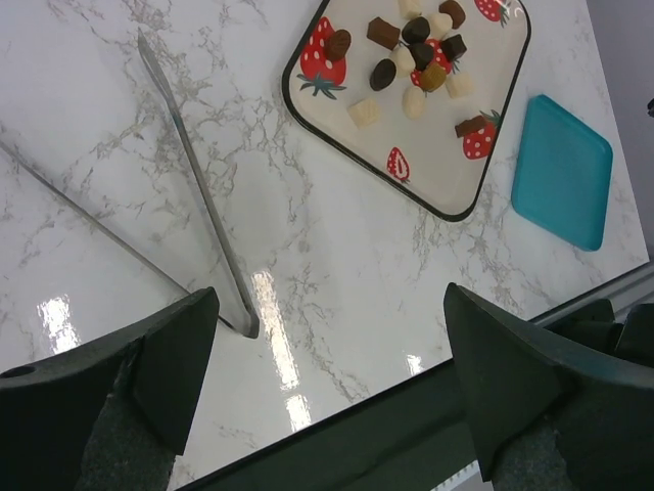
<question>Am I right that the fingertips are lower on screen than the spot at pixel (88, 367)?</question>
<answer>No.</answer>
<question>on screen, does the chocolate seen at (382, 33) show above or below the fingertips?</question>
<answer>In the camera image, the chocolate seen at (382, 33) is above the fingertips.</answer>
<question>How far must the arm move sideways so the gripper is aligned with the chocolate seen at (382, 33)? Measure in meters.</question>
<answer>Something like 0.058 meters to the right.</answer>
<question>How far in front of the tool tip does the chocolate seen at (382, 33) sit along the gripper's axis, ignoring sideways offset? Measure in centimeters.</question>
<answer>38.6 centimeters.</answer>
